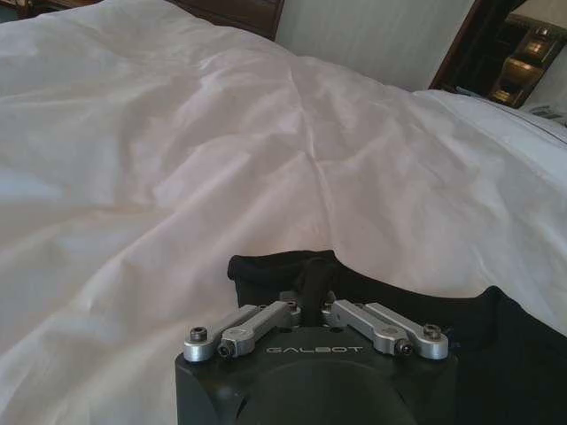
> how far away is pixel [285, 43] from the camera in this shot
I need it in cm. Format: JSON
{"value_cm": 299.5}
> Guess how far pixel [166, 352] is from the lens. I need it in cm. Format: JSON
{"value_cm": 19.3}
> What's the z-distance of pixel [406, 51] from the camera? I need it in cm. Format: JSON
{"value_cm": 313.5}
